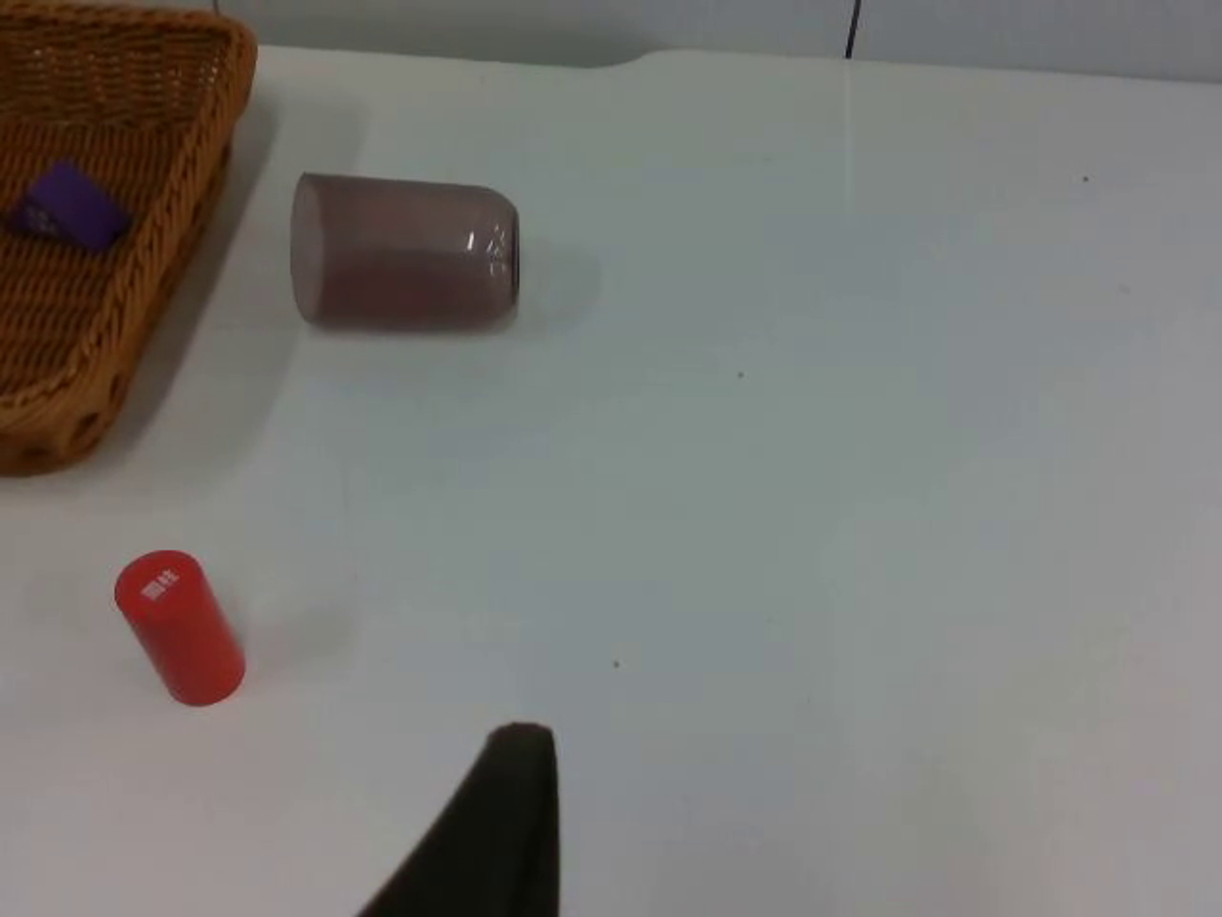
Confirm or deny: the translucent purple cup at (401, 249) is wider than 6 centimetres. yes
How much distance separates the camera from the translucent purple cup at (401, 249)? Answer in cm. The depth of the translucent purple cup at (401, 249) is 51.5 centimetres.
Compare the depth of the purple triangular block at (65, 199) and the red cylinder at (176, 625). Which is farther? Of the purple triangular block at (65, 199) and the red cylinder at (176, 625), the one sitting further away is the purple triangular block.
